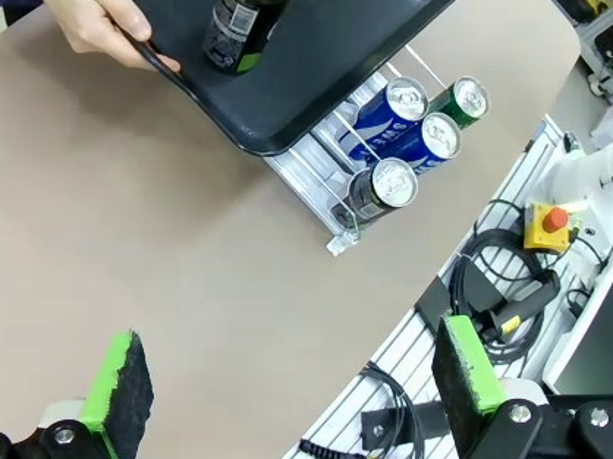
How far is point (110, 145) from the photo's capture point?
1.855 feet

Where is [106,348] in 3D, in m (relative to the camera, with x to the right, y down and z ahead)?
(-0.208, 0.128, 0.524)

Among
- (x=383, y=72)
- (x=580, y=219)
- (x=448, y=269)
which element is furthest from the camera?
(x=580, y=219)

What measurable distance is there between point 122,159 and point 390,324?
37.4cm

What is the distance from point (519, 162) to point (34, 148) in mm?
842

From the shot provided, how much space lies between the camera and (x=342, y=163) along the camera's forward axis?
65.6 cm

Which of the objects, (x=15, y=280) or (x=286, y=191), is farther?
(x=286, y=191)

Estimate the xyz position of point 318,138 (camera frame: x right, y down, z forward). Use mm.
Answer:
(16, -112, 652)

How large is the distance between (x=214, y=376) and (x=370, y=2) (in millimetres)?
458

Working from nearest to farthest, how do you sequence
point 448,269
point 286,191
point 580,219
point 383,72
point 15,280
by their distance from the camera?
point 15,280
point 286,191
point 383,72
point 448,269
point 580,219

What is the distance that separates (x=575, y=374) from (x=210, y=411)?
65.7 centimetres

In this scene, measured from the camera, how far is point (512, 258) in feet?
3.01

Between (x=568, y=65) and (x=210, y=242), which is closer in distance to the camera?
(x=210, y=242)

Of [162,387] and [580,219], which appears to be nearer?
[162,387]

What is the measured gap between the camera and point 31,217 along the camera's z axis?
0.52 m

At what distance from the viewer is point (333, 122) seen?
663 millimetres

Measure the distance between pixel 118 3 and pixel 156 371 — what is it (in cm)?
37.1

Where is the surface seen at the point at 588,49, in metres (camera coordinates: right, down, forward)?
(1.336, -0.802, 2.136)

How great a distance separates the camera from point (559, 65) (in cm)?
87.0

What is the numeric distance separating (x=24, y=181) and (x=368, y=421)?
0.58 meters

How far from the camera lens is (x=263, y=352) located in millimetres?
582

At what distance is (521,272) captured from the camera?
91.6 cm

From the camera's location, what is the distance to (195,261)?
0.58 meters
